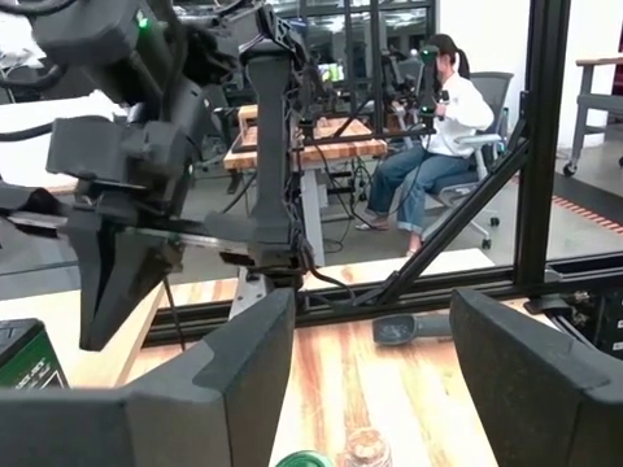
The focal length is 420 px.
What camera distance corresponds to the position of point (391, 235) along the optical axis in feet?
9.857

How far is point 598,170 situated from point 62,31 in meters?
4.200

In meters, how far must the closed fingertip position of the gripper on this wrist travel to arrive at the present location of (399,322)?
0.473

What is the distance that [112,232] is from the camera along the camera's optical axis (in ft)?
0.957

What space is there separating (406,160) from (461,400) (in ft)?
8.217

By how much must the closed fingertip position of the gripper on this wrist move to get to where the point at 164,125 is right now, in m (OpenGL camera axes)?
(-0.104, 0.084, -0.146)

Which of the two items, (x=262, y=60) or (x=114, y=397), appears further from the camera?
(x=262, y=60)

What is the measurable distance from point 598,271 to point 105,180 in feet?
2.223

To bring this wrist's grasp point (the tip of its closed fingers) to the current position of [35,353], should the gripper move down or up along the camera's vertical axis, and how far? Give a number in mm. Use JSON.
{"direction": "down", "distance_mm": 53}

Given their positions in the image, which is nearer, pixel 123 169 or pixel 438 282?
pixel 123 169

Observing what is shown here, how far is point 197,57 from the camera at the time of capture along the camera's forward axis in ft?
1.137

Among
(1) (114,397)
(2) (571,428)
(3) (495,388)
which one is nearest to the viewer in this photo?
(1) (114,397)

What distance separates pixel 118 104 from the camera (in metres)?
0.301

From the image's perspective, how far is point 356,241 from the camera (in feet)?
9.699

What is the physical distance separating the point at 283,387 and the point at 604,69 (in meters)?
4.452

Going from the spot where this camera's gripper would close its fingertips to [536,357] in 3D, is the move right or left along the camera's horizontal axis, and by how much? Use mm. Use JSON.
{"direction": "right", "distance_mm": 20}

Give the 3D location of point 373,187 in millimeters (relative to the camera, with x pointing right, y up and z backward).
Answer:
(462, 341, -3105)

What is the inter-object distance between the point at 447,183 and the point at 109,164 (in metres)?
2.535

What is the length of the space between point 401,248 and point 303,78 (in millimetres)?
2289

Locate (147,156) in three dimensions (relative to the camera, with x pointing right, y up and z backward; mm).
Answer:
(-92, 43, -244)

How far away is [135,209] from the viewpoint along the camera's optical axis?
288 millimetres

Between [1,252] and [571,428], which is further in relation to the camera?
[1,252]

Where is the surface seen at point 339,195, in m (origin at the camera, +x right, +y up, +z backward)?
(0.242, 0.322, -3.555)

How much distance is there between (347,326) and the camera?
24.15 inches

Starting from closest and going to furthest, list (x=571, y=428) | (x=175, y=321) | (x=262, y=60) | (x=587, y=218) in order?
(x=571, y=428), (x=262, y=60), (x=175, y=321), (x=587, y=218)

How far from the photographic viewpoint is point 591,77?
11.052ft

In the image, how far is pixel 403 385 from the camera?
48.6 centimetres
